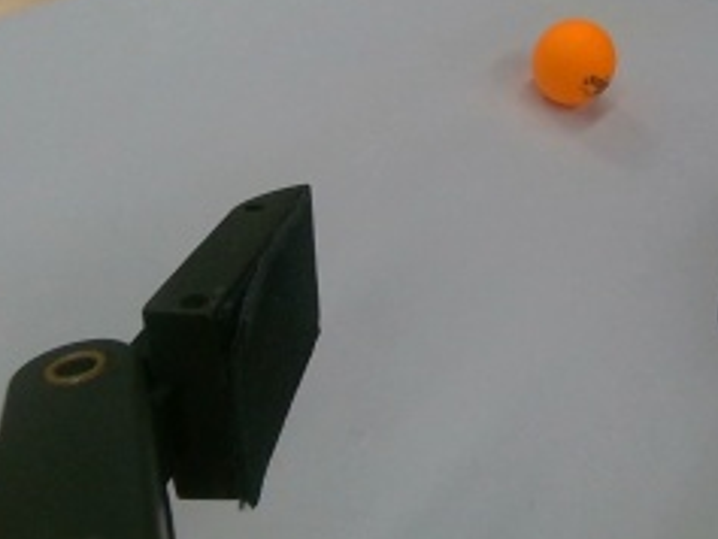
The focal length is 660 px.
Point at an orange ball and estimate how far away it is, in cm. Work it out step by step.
Pixel: (574, 65)
Endpoints: (575, 19), (575, 107)
Span in pixels = 107 - 19 = 88 px
True span ≈ 4.0 cm
Distance = focal length · true span / span in pixels = 660 · 4.0 / 88 = 30.0 cm
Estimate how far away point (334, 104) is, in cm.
29.8
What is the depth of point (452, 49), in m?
0.34
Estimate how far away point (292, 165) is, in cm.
27.0
